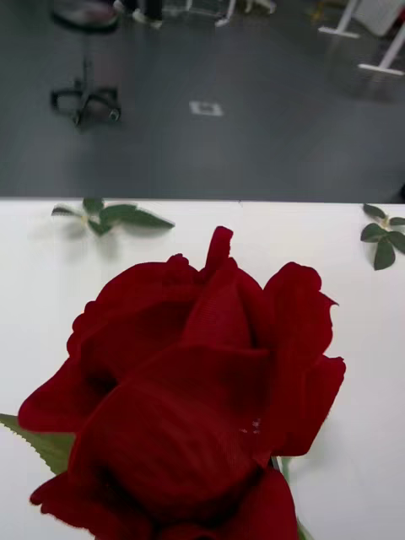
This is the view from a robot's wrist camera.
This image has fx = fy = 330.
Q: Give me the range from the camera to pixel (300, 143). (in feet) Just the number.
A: 7.6
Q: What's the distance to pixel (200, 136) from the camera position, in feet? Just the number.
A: 6.8
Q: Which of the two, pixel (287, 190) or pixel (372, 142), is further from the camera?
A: pixel (372, 142)
